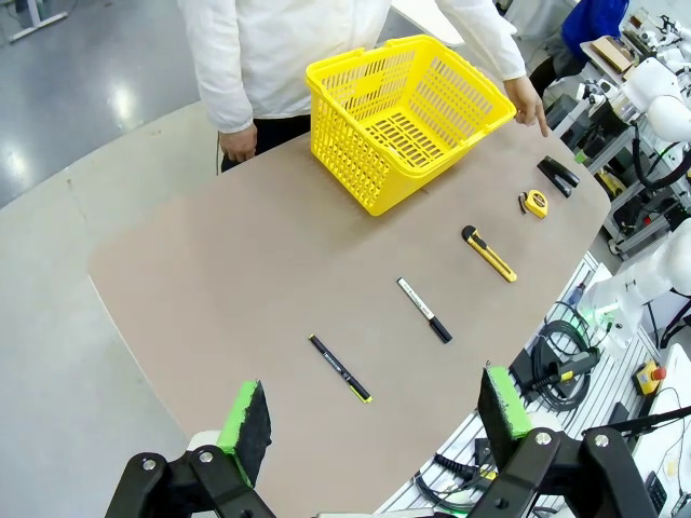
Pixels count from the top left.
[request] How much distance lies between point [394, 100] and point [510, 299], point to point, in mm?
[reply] 499 mm
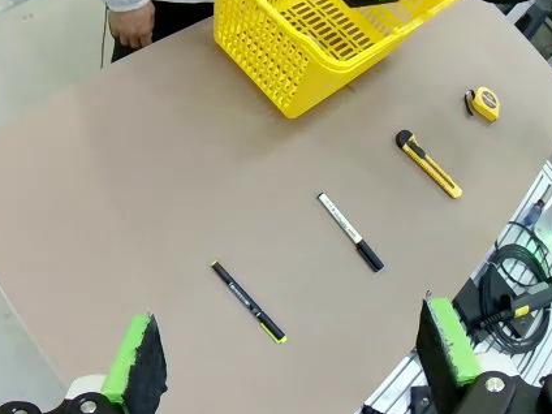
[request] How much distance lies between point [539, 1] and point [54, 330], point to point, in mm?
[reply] 2567 mm
